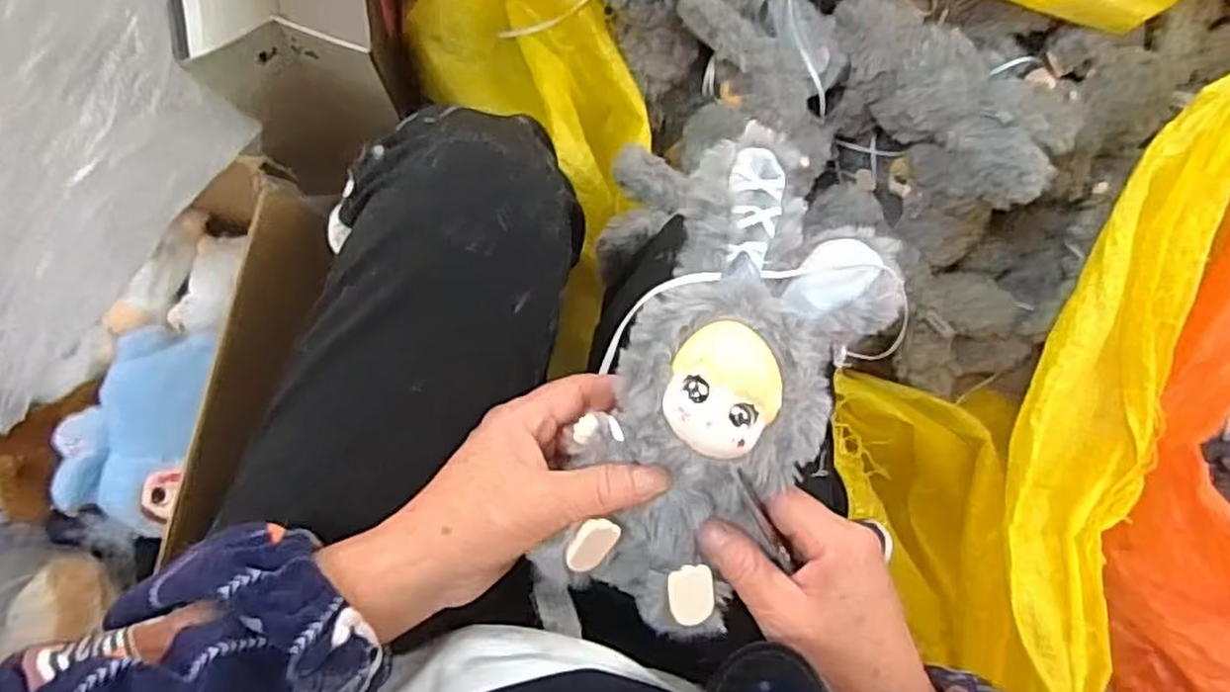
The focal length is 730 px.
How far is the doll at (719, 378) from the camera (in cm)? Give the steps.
Endpoints: (775, 130), (673, 638)
Real size ≈ 23.9 cm
Size in pixels = sqrt((775 - 673)^2 + (638 - 130)^2) = 518 px
Distance = focal length * real size / size in pixels = 730 * 23.9 / 518 = 33.7 cm
